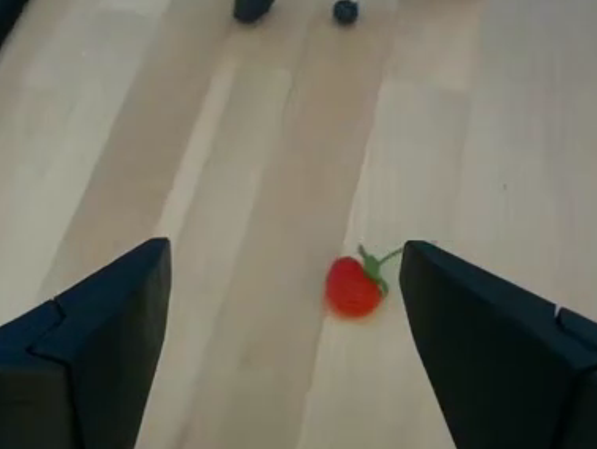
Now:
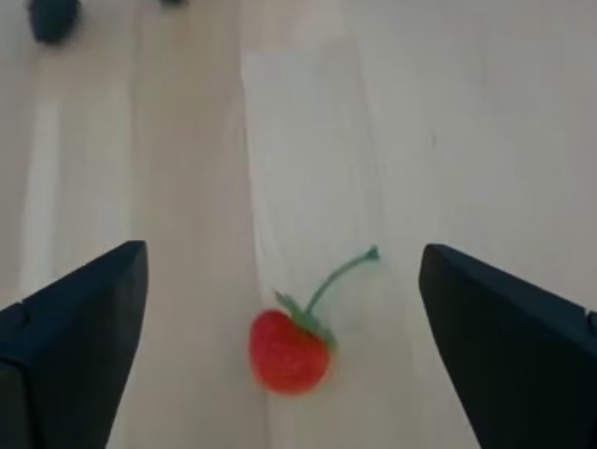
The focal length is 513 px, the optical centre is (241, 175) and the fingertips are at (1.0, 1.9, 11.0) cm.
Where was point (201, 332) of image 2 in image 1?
[292, 258]
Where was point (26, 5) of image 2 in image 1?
out of view
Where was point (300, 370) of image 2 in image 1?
[357, 304]
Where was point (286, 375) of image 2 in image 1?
[345, 305]
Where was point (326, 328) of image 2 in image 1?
[384, 280]
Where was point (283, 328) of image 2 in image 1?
[355, 272]
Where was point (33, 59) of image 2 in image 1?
[227, 30]
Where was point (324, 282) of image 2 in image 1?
[393, 251]
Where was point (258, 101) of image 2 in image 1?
[386, 115]
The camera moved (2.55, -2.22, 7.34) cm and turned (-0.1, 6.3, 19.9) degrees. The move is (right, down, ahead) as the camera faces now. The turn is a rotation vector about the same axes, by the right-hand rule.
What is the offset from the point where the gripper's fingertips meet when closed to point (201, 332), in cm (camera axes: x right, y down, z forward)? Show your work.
In image 1: (292, 258)
Lens distortion: small
Without the rotation = (292, 258) rotated by (0.1, -6.3, -19.9) degrees = (261, 244)
Shift in y = 244 - 332 = -88 px
Pixels from centre = 244 - 175 = 69 px
Depth = (focal length * move down - pixels from centre * move ahead) / shift = (513 * (-2.22) - 69 * 7.34) / (-88) = (-1138.86 - 506.46) / (-88) = -1645.32 / (-88) = 18.7 cm
Right of the camera = (x - centre x) * depth / focal length = (201 - 241) * 18.7 / 513 = -1.5 cm
Down from the camera = (y - centre y) * depth / focal length = (332 - 175) * 18.7 / 513 = 5.7 cm
Offset = (right, down, depth) - fingertips = (-1.5, 5.7, 18.7) - (1.0, 1.9, 11.0) = (-2.5, 3.8, 7.7) cm
Would closing now pinch that exact spot? no
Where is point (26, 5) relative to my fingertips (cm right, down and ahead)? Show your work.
In image 1: out of view, so can't triangulate
Depth: about 24.1 cm
Right of the camera = (x - centre x) * depth / focal length = (26 - 241) * 24.1 / 513 = -10.1 cm
Down from the camera = (y - centre y) * depth / focal length = (5 - 175) * 24.1 / 513 = -8.0 cm
Offset = (right, down, depth) - fingertips = (-10.1, -8.0, 24.1) - (1.0, 1.9, 11.0) = (-11.1, -9.9, 13.1) cm
Would closing now pinch that exact spot? no
